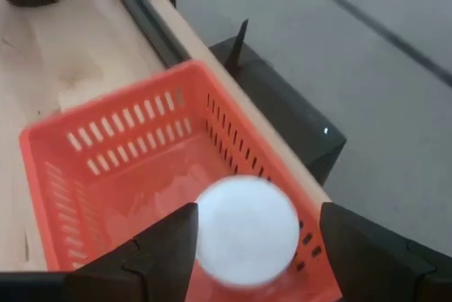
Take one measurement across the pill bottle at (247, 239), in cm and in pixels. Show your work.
True size: about 4.5 cm
Edges: (247, 176), (247, 288)
Size in pixels = 288 - 176 = 112 px
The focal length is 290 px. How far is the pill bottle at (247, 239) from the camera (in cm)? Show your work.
Depth = focal length * true size / size in pixels = 290 * 4.5 / 112 = 11.7 cm
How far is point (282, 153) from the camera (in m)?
0.208
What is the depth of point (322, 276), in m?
0.126
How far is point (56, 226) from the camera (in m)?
0.137
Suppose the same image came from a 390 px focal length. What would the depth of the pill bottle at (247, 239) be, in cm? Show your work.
Depth = focal length * true size / size in pixels = 390 * 4.5 / 112 = 15.7 cm
